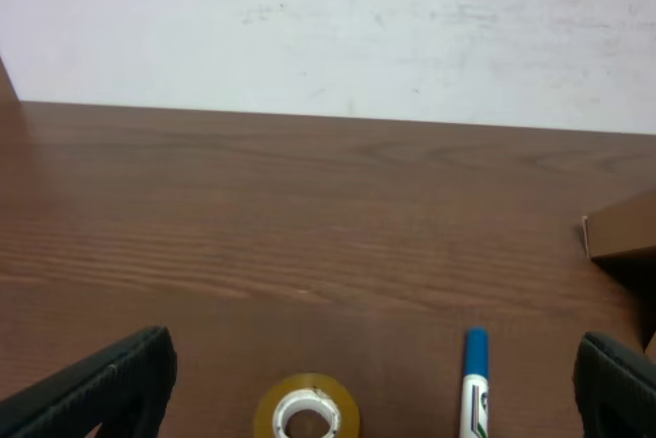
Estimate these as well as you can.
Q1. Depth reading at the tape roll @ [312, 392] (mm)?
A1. 238

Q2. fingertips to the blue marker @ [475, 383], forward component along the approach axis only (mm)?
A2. 106

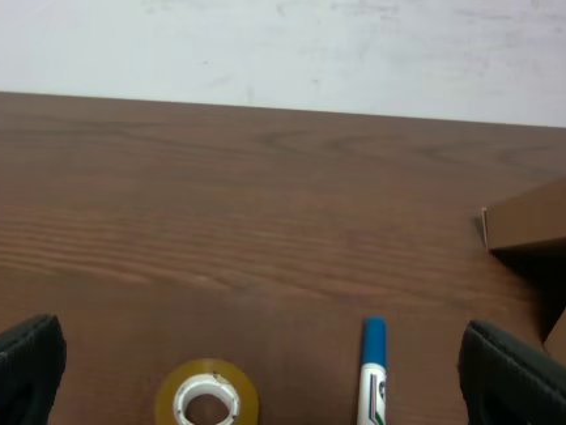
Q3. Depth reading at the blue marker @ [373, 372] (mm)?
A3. 248

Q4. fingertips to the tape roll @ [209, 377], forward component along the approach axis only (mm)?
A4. 98

